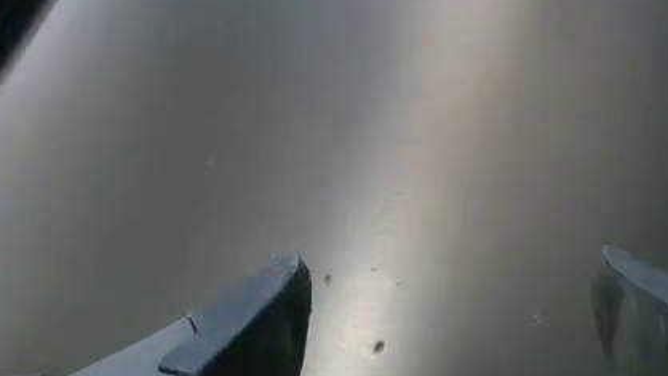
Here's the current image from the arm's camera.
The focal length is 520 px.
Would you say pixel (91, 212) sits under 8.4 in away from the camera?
No
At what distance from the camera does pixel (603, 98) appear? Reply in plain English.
That's 11.1 in.
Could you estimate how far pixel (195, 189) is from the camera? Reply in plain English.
Roughly 12.5 in from the viewpoint.
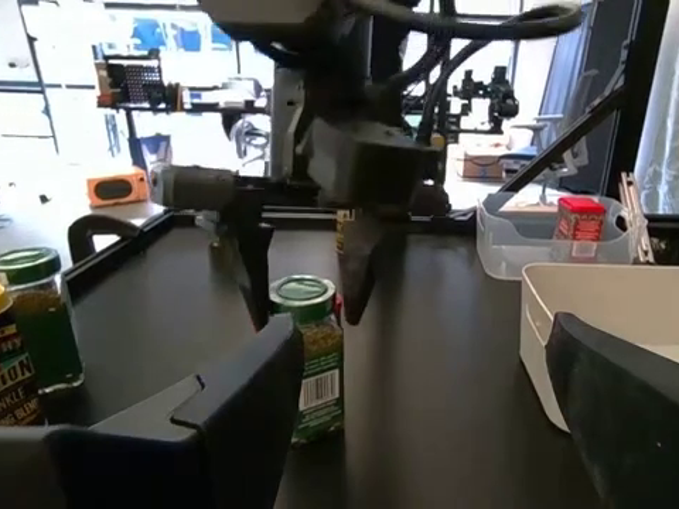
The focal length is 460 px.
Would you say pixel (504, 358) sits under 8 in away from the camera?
No
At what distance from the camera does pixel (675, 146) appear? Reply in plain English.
That's 89.1 in.
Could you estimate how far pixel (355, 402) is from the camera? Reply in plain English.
Roughly 14.8 in from the viewpoint.
